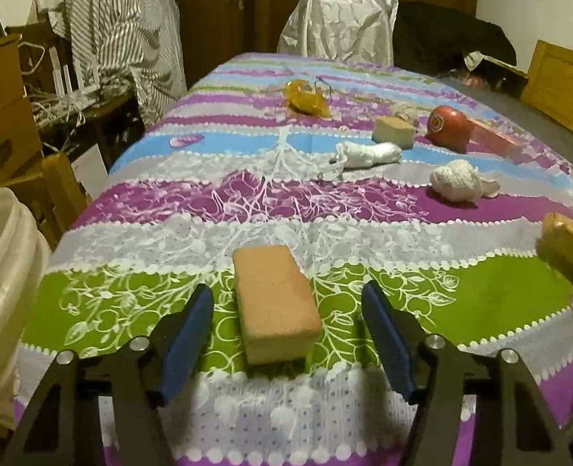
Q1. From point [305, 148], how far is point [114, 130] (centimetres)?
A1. 97.1 centimetres

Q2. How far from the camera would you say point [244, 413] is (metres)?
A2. 0.092 metres

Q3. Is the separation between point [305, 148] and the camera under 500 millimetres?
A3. yes

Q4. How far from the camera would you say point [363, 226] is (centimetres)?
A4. 19.2 centimetres

